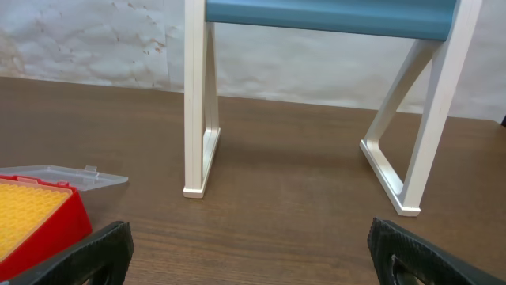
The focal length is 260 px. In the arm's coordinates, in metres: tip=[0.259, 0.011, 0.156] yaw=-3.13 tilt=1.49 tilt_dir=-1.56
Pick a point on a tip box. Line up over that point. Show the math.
Tip box: at (32, 214)
Going straight down, the gripper lands: below the picture
Error right in the picture ≈ -0.192 m
Error up in the picture ≈ 0.088 m
Picture right, in the arm's axes = (cos(yaw), sin(yaw)) = (cos(-3.13), sin(-3.13)) = (-1.000, -0.012)
Picture up, in the arm's axes = (-sin(yaw), cos(yaw)) = (0.012, -1.000)
Move = error right × picture right + error up × picture up = -0.192 × (-1.000, -0.012) + 0.088 × (0.012, -1.000) = (0.193, -0.086) m
Target = tip + move = (0.259, 0.011) + (0.193, -0.086) = (0.452, -0.075) m
Distance to move = √(0.193² + (-0.086)²) = 0.211 m
Lined up to begin with (within 0.02 m)? 0.211 ≥ 0.02, so no
